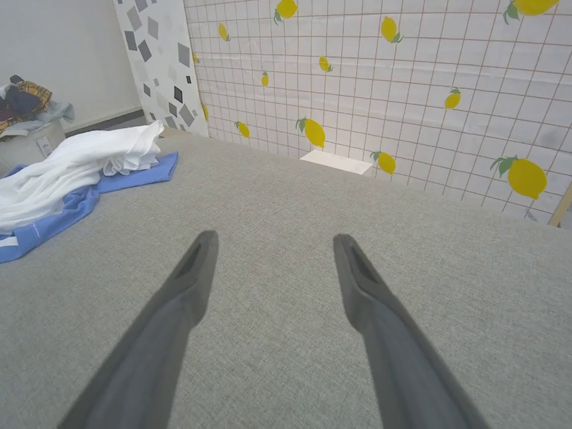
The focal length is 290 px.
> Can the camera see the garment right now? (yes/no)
Yes.
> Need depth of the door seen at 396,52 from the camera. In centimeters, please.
Door not found.
